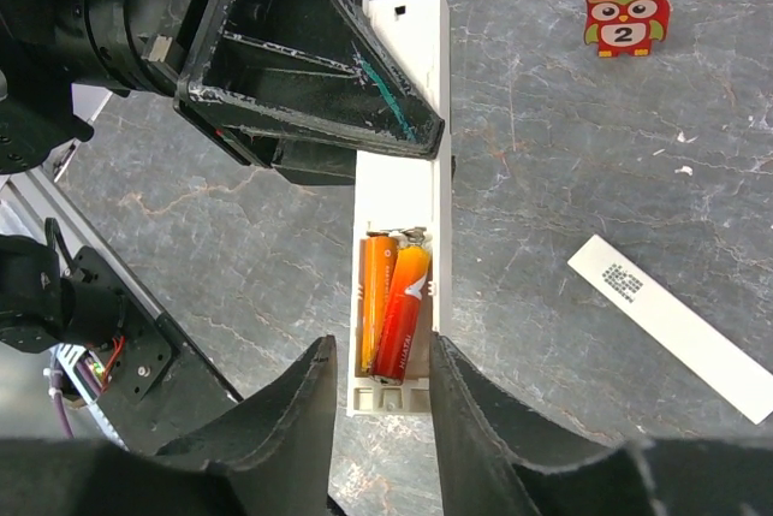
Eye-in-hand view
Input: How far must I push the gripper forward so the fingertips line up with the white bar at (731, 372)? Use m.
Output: Approx. 0.080 metres
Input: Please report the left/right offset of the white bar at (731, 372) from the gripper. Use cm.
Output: Right: 21.6 centimetres
